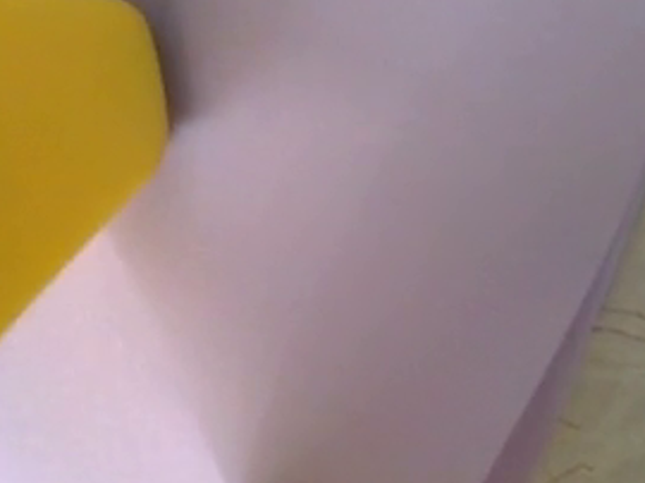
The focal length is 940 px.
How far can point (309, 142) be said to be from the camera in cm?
8.3

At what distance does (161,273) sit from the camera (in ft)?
0.32

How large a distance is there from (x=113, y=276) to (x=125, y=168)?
0.03 m

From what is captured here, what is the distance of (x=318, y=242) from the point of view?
87 millimetres

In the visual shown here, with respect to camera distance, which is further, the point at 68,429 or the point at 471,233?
the point at 68,429

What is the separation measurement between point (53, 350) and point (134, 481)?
20mm

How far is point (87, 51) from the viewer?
0.07 metres

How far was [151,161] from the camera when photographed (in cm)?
8.4

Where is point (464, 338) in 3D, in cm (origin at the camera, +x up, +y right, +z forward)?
(-0.8, 1.2, 8.3)

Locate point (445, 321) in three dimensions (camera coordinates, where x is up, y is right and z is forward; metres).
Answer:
(-0.007, 0.011, 0.084)

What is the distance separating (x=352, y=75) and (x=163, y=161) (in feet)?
0.08

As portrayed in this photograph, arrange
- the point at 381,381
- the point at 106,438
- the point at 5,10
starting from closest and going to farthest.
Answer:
1. the point at 5,10
2. the point at 381,381
3. the point at 106,438

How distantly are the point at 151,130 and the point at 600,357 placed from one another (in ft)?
0.14

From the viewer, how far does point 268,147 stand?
0.280 ft

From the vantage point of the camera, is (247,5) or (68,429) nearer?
(247,5)

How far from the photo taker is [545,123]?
7.2 cm

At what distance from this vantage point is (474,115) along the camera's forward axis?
0.07 metres

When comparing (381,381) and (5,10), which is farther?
(381,381)

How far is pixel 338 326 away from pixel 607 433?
2.5 cm

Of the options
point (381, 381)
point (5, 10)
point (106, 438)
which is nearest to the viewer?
point (5, 10)

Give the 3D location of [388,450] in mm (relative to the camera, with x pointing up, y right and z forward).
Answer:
(-21, 6, 93)

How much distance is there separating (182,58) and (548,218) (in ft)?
0.12

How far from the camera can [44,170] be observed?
71 millimetres
